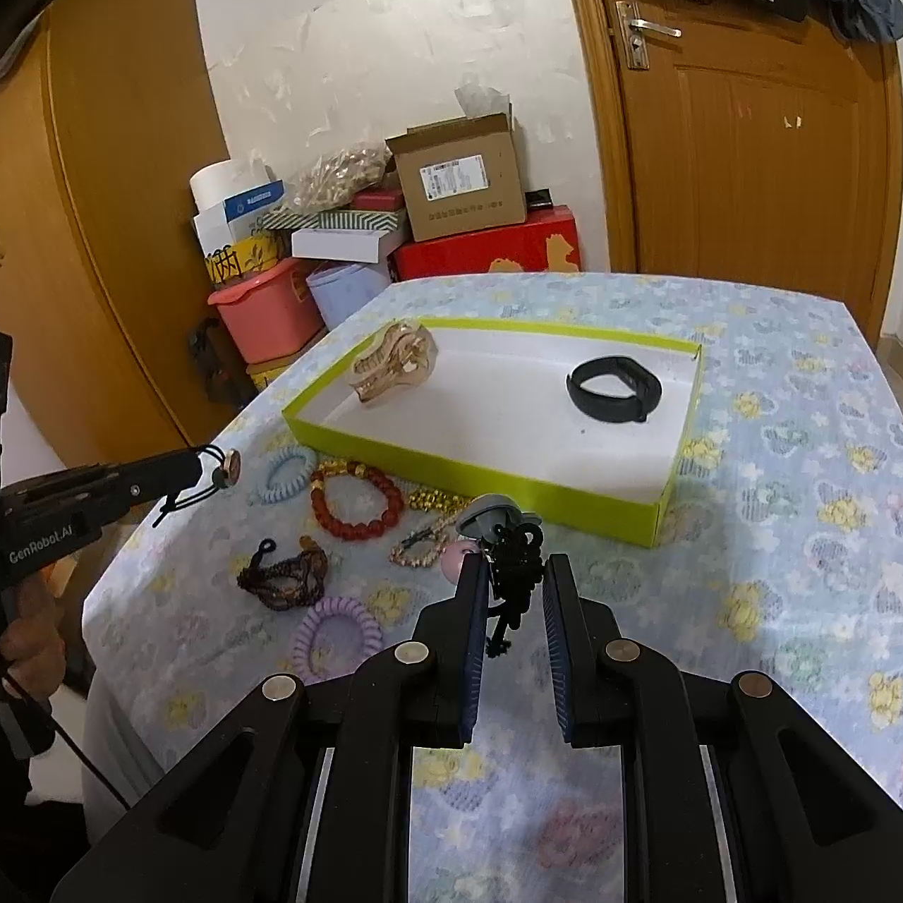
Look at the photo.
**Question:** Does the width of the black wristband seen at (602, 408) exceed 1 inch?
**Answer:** Yes

